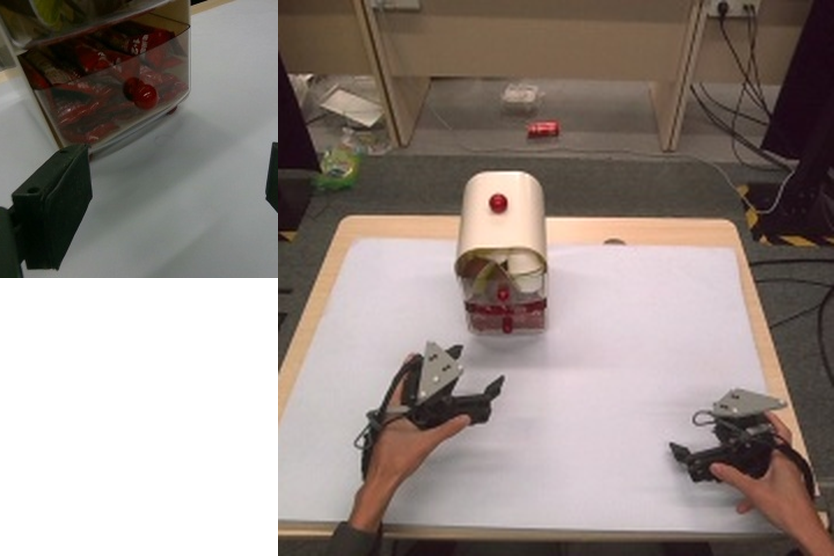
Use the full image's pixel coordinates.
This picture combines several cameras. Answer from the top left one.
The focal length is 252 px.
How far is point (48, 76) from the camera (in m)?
0.166
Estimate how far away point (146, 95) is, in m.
0.166
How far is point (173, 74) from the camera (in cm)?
20.1
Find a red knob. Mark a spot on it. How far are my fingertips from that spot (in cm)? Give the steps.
Where the fingertips would meet: pixel (181, 156), depth: about 11.4 cm
Red knob: pixel (143, 95), depth: about 16.7 cm
Ahead = object depth - fingertip depth = 16.7 - 11.4 = 5.3 cm
Right of the fingertips: about -2.1 cm
Down from the fingertips: about -3.6 cm
Distance = sqrt(ahead^2 + right^2 + down^2) = sqrt(5.3^2 + (-2.1)^2 + (-3.6)^2) = 6.7 cm
